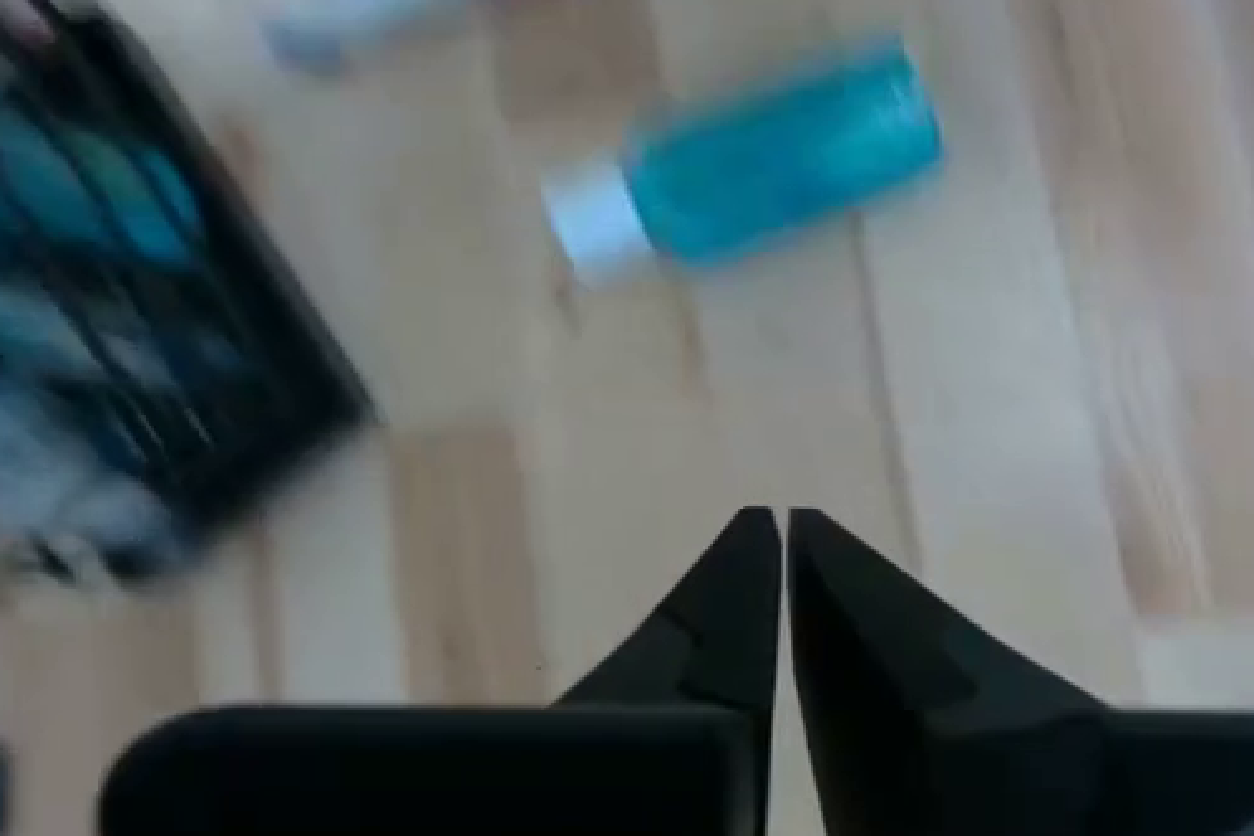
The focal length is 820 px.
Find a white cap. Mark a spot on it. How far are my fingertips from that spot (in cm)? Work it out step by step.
Where the fingertips would meet: pixel (783, 540), depth ≈ 10.9 cm
White cap: pixel (593, 212), depth ≈ 19.2 cm
Forward = object depth - fingertip depth = 19.2 - 10.9 = 8.3 cm
Right of the fingertips ≈ -3.7 cm
Down from the fingertips ≈ -6.3 cm
Total distance = sqrt(forward^2 + right^2 + down^2) = sqrt(8.3^2 + (-3.7)^2 + (-6.3)^2) = 11.1 cm
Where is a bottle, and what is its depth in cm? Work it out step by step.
Position in the image: (739, 172)
Edges: (562, 243), (929, 102)
Size in the image = sqrt((929 - 562)^2 + (243 - 102)^2) = 393 px
True size ≈ 8.9 cm
Depth = focal length * true size / size in the image = 820 * 8.9 / 393 = 18.6 cm
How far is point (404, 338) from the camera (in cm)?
22.1
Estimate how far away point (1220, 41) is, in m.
0.190
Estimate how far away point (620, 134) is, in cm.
21.5
